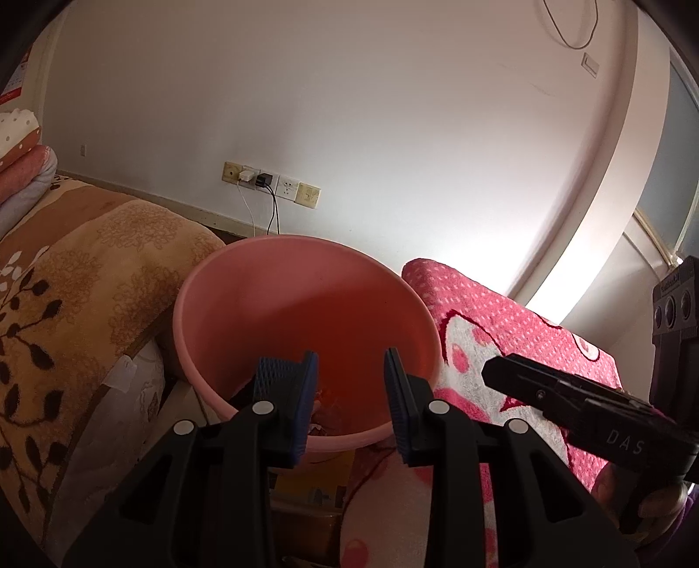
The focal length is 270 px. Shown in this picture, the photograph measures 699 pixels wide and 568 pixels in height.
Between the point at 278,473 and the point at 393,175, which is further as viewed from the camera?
the point at 393,175

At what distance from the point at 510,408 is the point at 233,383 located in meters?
0.331

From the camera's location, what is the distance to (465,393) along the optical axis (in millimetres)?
225

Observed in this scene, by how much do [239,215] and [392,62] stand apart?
0.876 metres

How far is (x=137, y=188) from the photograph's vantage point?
105.8cm

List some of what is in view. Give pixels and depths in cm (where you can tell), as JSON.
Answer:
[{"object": "brown floral blanket", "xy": [87, 279]}, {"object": "pink bucket", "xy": [226, 270], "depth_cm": 24.0}]

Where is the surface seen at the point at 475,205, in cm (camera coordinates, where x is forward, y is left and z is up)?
(91.3, -47.2, 31.4)

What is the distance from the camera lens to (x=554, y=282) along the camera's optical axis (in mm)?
901

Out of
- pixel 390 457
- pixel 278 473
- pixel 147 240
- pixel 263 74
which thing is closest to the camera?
pixel 390 457

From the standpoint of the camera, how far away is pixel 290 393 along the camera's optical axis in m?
0.088

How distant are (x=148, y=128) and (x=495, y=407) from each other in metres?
1.576

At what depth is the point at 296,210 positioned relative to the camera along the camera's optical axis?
1.042 metres

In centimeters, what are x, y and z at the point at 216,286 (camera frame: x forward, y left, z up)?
(23.2, 12.7, 0.1)

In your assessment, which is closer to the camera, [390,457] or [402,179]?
[390,457]

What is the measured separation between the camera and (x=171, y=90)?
746 millimetres

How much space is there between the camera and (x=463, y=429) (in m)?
0.066

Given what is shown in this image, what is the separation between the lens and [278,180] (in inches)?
38.29

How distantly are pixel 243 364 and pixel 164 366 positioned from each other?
12.6 cm
